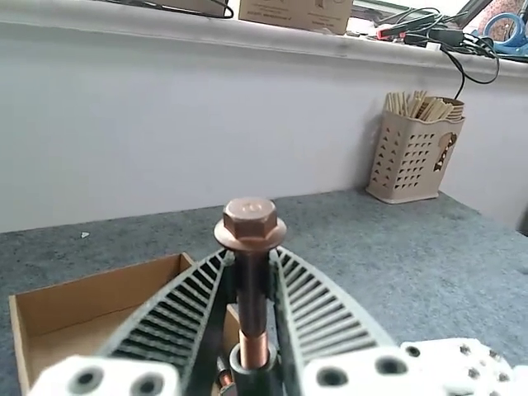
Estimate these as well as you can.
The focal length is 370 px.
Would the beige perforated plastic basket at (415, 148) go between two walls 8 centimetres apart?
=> no
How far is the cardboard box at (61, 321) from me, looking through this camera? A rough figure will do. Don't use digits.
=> thirty-three centimetres
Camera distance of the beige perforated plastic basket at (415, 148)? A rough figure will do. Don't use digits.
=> sixty-three centimetres
